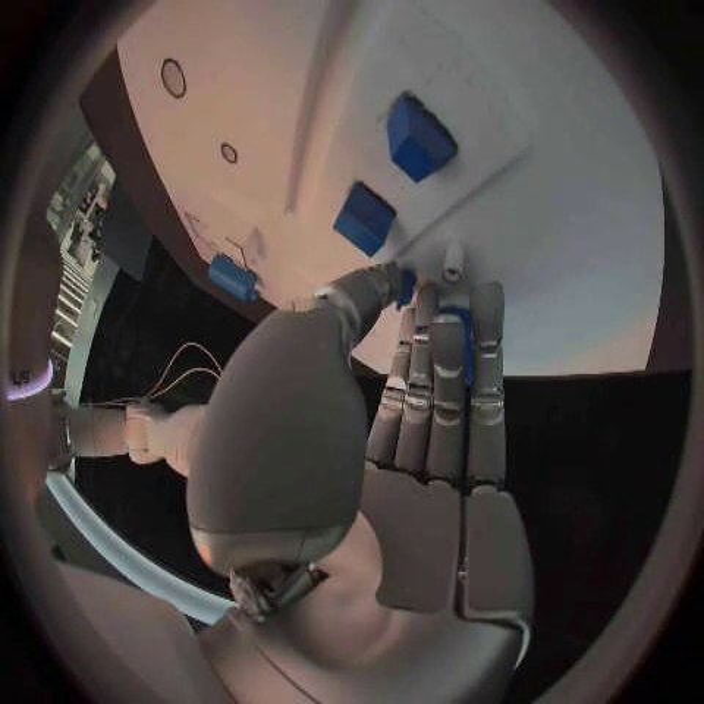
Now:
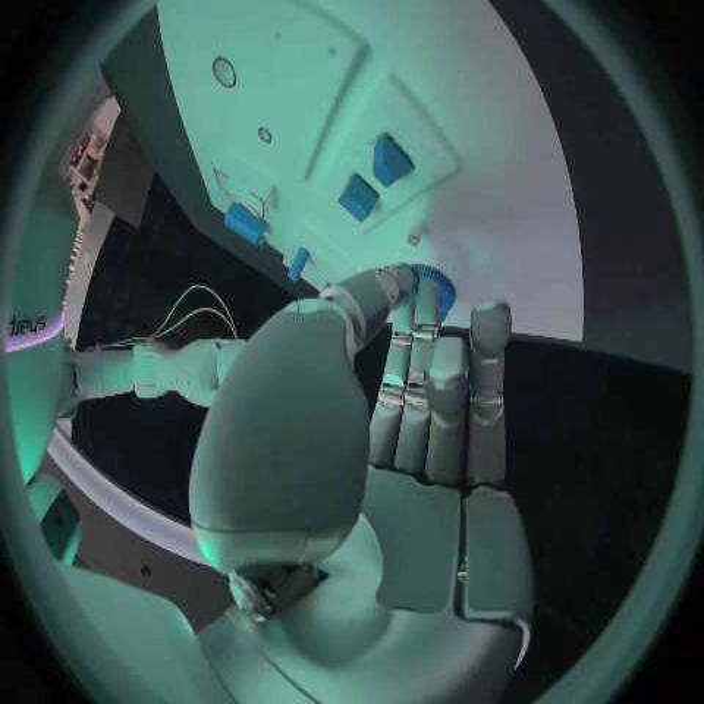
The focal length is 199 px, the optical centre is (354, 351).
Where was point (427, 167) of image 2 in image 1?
[477, 150]
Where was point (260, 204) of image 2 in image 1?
[240, 252]
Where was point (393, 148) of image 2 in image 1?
[423, 116]
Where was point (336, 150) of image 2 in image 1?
[325, 151]
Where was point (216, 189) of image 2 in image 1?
[195, 238]
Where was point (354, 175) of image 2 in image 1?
[355, 184]
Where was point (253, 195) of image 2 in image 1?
[230, 242]
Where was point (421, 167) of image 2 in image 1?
[468, 150]
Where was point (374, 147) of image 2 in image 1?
[388, 122]
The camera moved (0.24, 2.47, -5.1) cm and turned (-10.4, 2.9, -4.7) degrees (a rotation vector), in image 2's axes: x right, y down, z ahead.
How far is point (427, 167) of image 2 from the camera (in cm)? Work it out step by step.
In image 1: (477, 150)
Lens distortion: too large to triangulate
Depth by eye ≈ 8.7 cm
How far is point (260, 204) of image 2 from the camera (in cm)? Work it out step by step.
In image 1: (240, 252)
Lens distortion: too large to triangulate
Depth by eye ≈ 17.4 cm
